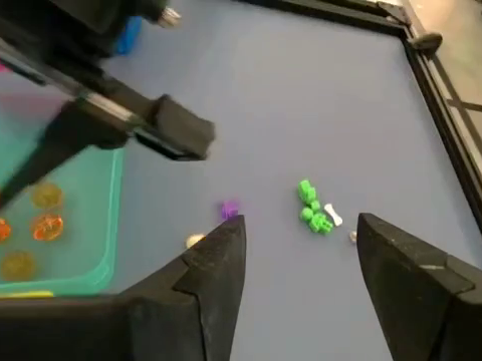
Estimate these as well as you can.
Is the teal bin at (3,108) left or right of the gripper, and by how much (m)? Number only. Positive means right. -0.265
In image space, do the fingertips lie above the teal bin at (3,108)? No
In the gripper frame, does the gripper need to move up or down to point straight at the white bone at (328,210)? down
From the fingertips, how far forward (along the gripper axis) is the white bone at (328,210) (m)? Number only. 0.223
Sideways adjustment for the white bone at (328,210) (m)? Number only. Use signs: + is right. 0.054
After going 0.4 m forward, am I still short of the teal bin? No
